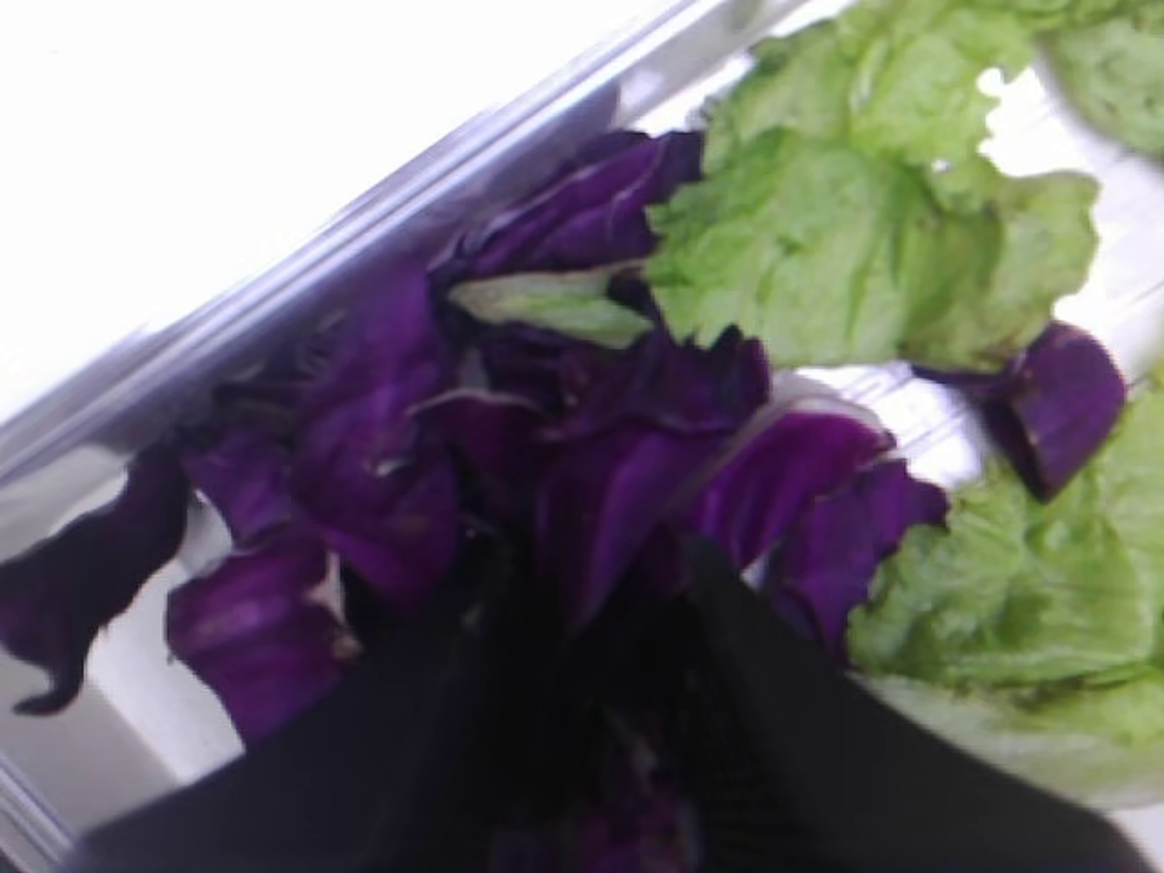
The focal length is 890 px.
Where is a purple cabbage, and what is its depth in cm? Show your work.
Pixel: (82, 577)
Endpoints: (19, 658), (166, 448)
Size in pixels = √((166 − 19)² + (658 − 448)²) = 256 px
Real size ≈ 3.3 cm
Depth = focal length × real size ÷ size in pixels = 890 × 3.3 ÷ 256 = 11.5 cm
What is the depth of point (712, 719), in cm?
8.9
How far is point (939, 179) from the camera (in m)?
0.114
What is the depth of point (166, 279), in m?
0.133
